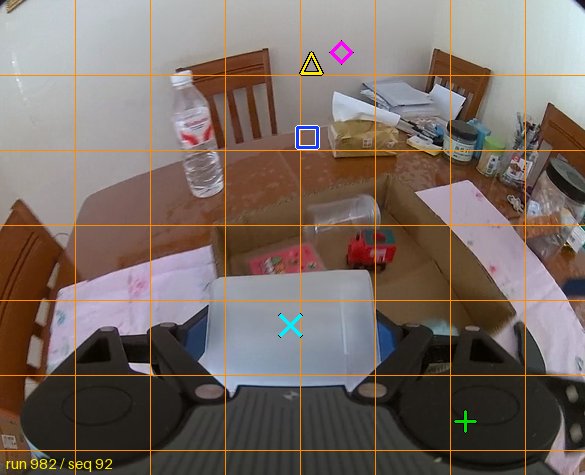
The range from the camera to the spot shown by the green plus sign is 4.1 cm.
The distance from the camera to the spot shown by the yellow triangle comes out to 108.3 cm.
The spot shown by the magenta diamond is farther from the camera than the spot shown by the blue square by 47.6 cm.
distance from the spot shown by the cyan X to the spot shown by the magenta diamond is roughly 134.3 cm
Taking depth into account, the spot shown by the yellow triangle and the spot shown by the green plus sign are 133.9 cm apart.
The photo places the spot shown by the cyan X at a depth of 12.1 cm.
